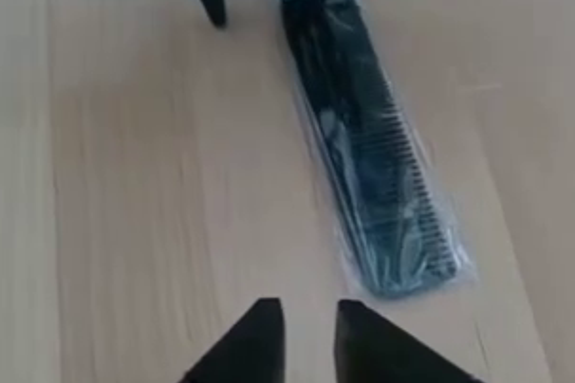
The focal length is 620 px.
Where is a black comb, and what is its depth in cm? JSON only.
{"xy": [405, 251], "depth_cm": 19.0}
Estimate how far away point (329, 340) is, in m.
0.180
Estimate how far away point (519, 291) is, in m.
0.187
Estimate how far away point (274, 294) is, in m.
0.184
